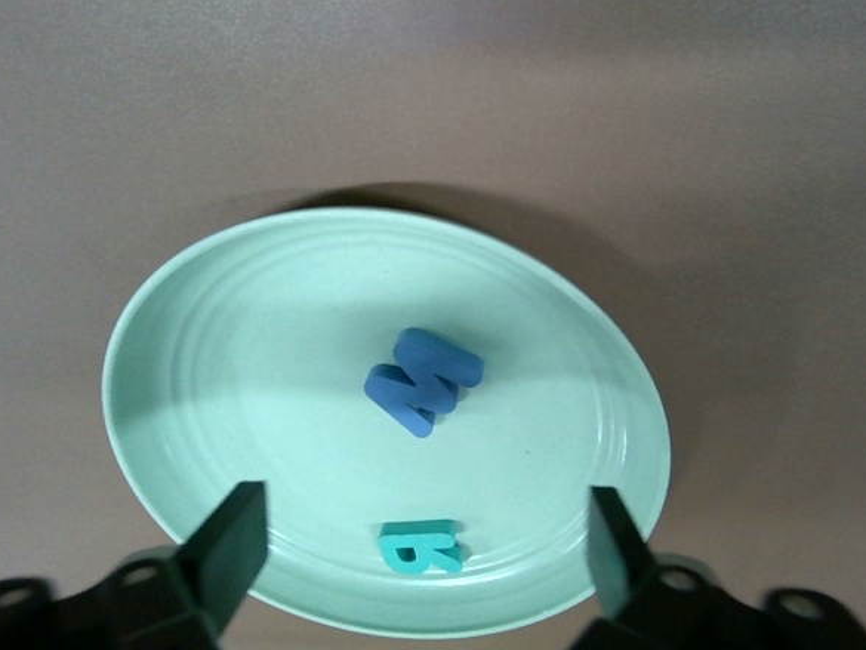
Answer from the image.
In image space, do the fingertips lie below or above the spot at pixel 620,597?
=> The fingertips appear above the spot at pixel 620,597 in the photo.
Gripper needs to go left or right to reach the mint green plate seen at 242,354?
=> Looks like left.
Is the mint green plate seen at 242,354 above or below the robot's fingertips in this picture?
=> In the picture, the mint green plate seen at 242,354 is above the robot's fingertips.
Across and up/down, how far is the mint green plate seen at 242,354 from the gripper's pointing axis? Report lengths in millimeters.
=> Move 73 millimeters left and 38 millimeters up.
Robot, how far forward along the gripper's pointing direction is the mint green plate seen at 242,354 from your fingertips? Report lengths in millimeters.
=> 54 millimeters or so.
